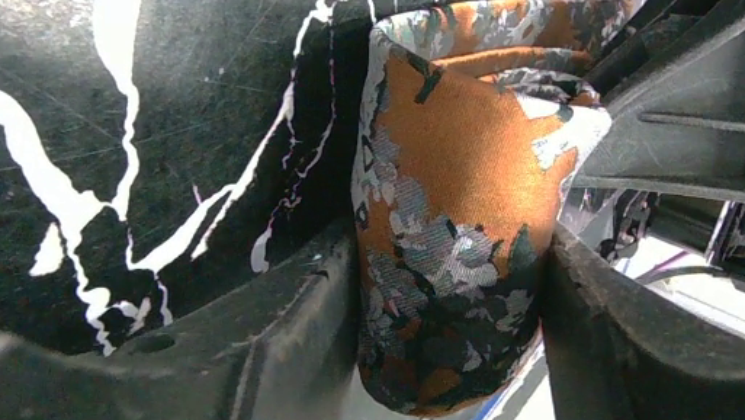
2 cm wide hole, the fabric at (485,122) pass or not
[A] Yes [B] No
B
